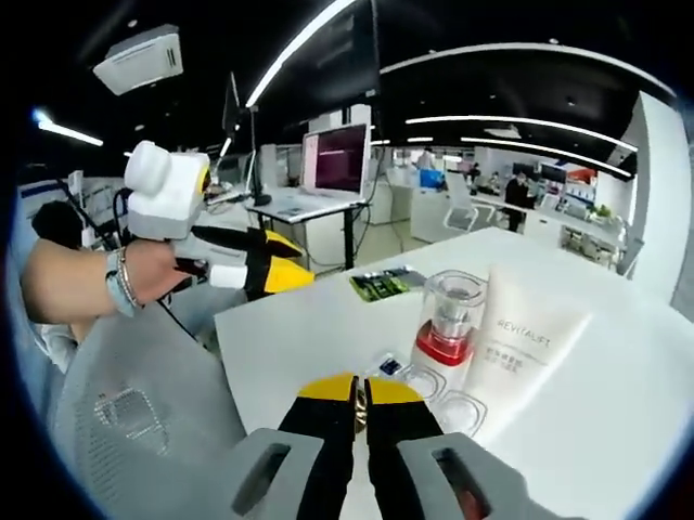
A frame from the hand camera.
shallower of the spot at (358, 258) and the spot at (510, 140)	spot at (358, 258)
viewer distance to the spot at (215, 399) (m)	0.20
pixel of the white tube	(528, 347)
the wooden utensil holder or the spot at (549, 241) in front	Not in view.
